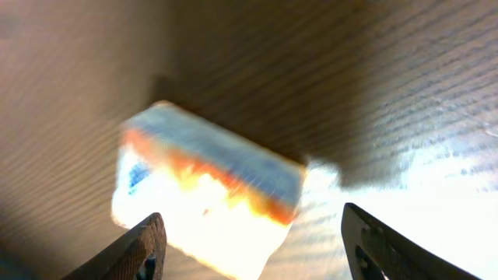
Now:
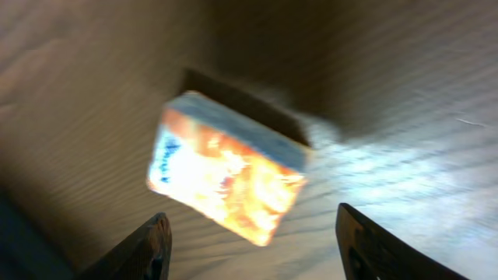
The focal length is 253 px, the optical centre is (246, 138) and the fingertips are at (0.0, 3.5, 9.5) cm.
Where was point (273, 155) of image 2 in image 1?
[261, 182]
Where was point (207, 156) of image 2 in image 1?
[181, 184]
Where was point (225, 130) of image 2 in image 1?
[201, 151]
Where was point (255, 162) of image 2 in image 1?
[239, 191]
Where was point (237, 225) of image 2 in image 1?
[220, 264]
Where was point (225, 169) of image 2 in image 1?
[203, 199]
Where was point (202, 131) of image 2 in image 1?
[173, 152]
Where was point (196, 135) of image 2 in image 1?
[166, 158]
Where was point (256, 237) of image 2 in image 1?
[243, 277]
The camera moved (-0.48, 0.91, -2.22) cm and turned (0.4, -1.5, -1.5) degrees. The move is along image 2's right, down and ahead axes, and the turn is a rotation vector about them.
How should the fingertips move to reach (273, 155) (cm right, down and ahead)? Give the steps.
Same point in image 1: (261, 182)
Lens distortion: small
Corrected for the turn = (261, 182) rotated by (-0.4, 1.5, 1.5) degrees = (266, 184)
Disparity in y = 184 - 155 = 29 px
Pixels from centre = 184 - 138 = 46 px
Depth = (focal length * move down - pixels from centre * move ahead) / disparity = (253 * 0.91 - 46 * (-2.22)) / 29 = (230.23 - (-102.12)) / 29 = 332.35 / 29 = 11.5 cm
Right of the camera = (x - centre x) * depth / focal length = (273 - 246) * 11.5 / 253 = 1.2 cm
Down from the camera = (y - centre y) * depth / focal length = (155 - 138) * 11.5 / 253 = 0.8 cm
Offset = (right, down, depth) - fingertips = (1.2, 0.8, 11.5) - (0.0, 3.5, 9.5) = (1.2, -2.7, 2.0) cm
Between the fingers? no
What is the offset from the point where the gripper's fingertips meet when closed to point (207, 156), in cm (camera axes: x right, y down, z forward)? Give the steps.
Same point in image 1: (181, 184)
Lens distortion: small
Corrected for the turn = (181, 184) rotated by (-0.4, 1.5, 1.5) degrees = (187, 184)
Disparity in y = 184 - 156 = 28 px
Pixels from centre = 184 - 138 = 46 px
Depth = (focal length * move down - pixels from centre * move ahead) / disparity = (253 * 0.91 - 46 * (-2.22)) / 28 = (230.23 - (-102.12)) / 28 = 332.35 / 28 = 11.9 cm
Right of the camera = (x - centre x) * depth / focal length = (207 - 246) * 11.9 / 253 = -1.8 cm
Down from the camera = (y - centre y) * depth / focal length = (156 - 138) * 11.9 / 253 = 0.8 cm
Offset = (right, down, depth) - fingertips = (-1.8, 0.8, 11.9) - (0.0, 3.5, 9.5) = (-1.8, -2.7, 2.4) cm
Between the fingers? no
